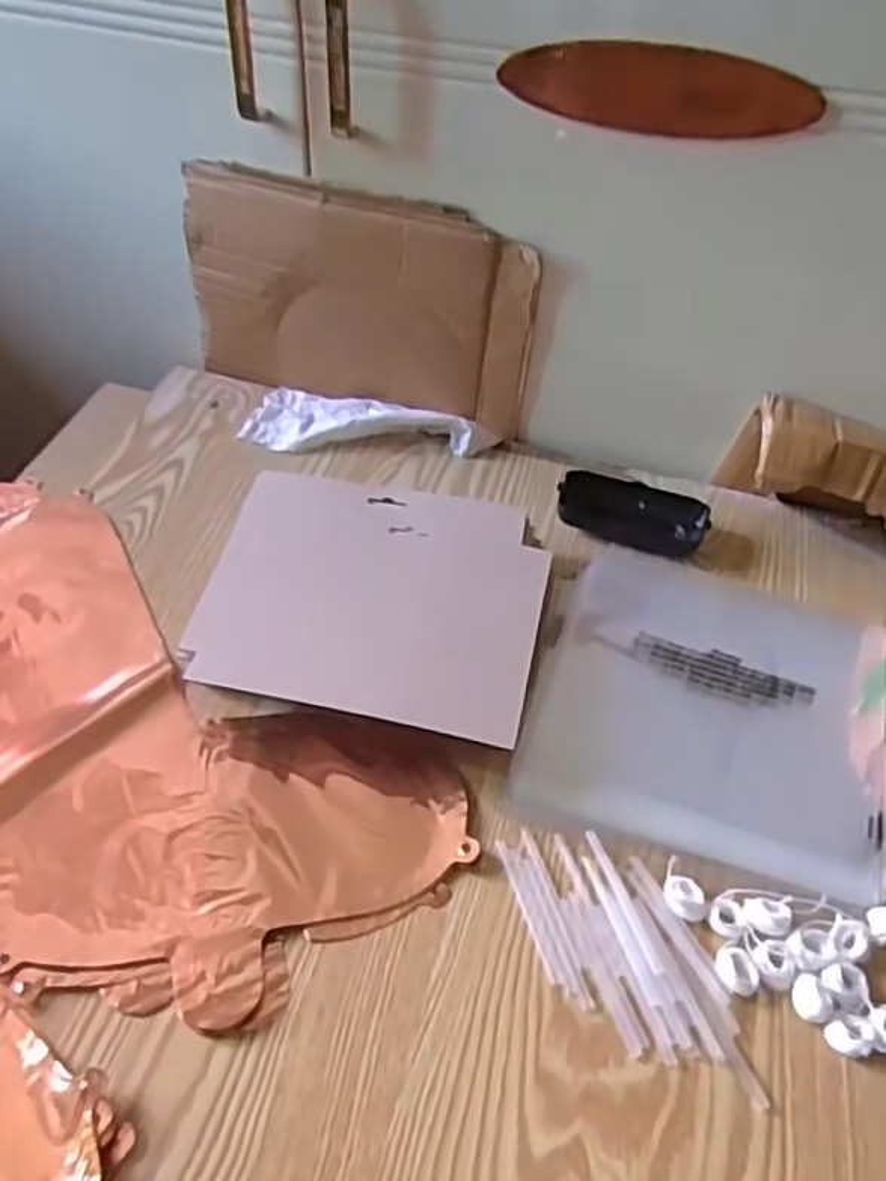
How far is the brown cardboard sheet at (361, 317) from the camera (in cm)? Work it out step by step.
Opposite edges: (187, 254), (535, 324)
Actual size ≈ 27.5 cm
Apparent size = √((535 − 187)² + (324 − 254)²) = 355 px
Focal length ≈ 880 px
Distance from the camera = focal length × actual size ÷ apparent size = 880 × 27.5 ÷ 355 = 68.2 cm
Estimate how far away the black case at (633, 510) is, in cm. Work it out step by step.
Opposite edges: (558, 492), (705, 535)
Actual size ≈ 11.6 cm
Apparent size = √((705 − 558)² + (535 − 492)²) = 153 px
Distance from the camera = focal length × actual size ÷ apparent size = 880 × 11.6 ÷ 153 = 66.7 cm
